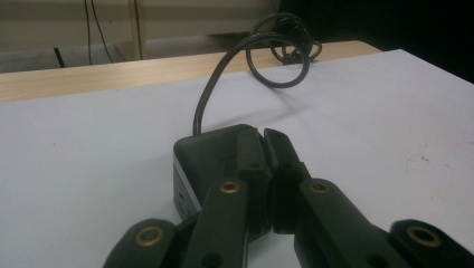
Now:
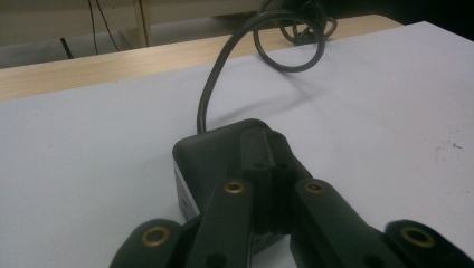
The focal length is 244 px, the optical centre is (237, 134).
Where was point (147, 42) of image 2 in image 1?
[141, 56]
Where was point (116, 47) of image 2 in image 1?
[111, 59]
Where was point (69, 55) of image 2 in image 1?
[61, 64]
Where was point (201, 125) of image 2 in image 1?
[197, 129]
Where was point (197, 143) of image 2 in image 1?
[195, 142]
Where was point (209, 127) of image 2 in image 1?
[204, 130]
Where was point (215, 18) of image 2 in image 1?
[208, 36]
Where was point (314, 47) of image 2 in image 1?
[300, 66]
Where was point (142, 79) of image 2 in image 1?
[141, 88]
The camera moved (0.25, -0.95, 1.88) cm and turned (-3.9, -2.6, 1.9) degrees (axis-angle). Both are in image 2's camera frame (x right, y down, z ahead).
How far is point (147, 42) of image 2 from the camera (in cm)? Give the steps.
In image 1: (141, 56)
Lens distortion: small
Corrected for the turn = (141, 56) rotated by (3.9, 2.6, -1.9) degrees = (149, 42)
Parallax in x = 149 - 147 = 2 px, too small to triangulate
Depth by eye: about 130.0 cm
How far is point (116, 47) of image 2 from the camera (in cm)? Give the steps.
In image 1: (111, 59)
Lens distortion: small
Corrected for the turn = (111, 59) rotated by (3.9, 2.6, -1.9) degrees = (119, 46)
Parallax in x = 119 - 116 = 3 px, too small to triangulate
Depth by eye: about 128.1 cm
